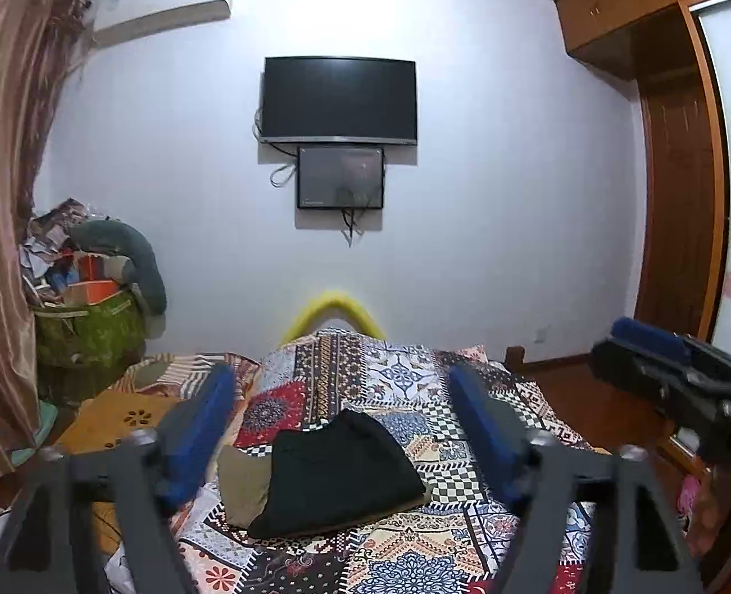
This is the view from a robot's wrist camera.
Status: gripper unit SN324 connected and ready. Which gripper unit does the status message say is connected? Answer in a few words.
Unit SN324

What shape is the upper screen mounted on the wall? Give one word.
Rectangular

the depth at point (130, 142)? A rough figure will do.
About 1.4 meters.

Find the distance between the TV at (339, 99) and the camera. A rough figure will do.
About 1.4 meters.

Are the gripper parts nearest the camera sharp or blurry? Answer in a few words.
They are blurry.

Can you tell how far the folded black pants at (336, 472) is from the camera? A rough figure will do.
About 0.5 meters.

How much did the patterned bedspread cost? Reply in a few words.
Can't tell from the photo.

